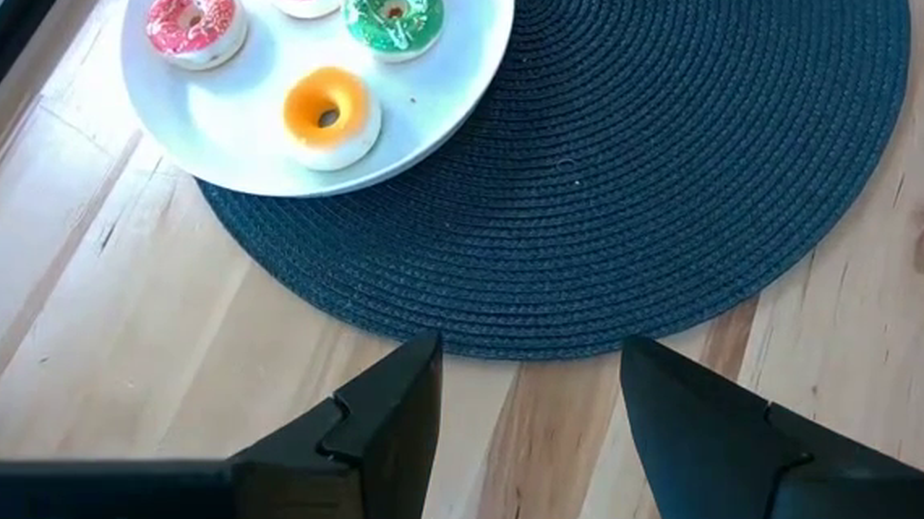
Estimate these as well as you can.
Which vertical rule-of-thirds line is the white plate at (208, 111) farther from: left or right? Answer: right
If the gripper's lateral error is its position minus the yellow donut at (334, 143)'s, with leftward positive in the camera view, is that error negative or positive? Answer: negative
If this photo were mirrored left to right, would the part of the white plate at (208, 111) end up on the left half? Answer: no
